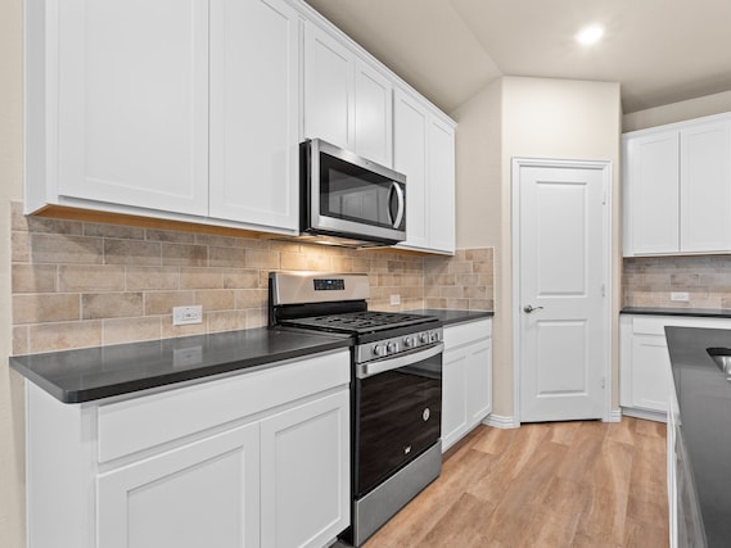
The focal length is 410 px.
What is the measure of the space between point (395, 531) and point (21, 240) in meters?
1.88

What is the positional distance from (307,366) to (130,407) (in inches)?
24.4

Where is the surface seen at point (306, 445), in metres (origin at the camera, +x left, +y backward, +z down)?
(0.22, -1.55, 0.65)

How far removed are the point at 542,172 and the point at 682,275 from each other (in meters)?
1.62

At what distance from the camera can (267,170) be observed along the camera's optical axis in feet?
5.80

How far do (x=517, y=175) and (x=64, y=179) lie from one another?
289cm

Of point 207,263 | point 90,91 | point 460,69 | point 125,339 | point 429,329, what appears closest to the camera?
point 90,91

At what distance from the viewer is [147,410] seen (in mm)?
1098

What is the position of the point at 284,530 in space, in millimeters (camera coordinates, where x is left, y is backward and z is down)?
(287, -1473, 915)

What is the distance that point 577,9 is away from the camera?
2412mm

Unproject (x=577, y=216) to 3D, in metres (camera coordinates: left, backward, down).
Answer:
(-1.67, -3.20, -0.46)

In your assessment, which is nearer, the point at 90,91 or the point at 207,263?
the point at 90,91

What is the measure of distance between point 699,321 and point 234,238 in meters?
3.32

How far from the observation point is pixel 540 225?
10.5 ft

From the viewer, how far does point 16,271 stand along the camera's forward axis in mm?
1359

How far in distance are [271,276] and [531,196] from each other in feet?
7.11

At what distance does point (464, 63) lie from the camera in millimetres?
2958

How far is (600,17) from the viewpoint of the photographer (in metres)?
2.48

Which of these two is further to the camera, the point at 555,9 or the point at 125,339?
the point at 555,9

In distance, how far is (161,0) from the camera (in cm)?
141

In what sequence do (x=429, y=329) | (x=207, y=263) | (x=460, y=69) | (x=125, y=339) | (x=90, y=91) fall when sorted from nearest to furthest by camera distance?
1. (x=90, y=91)
2. (x=125, y=339)
3. (x=207, y=263)
4. (x=429, y=329)
5. (x=460, y=69)

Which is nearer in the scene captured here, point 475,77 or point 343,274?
point 343,274

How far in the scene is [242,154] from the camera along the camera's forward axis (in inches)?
65.8
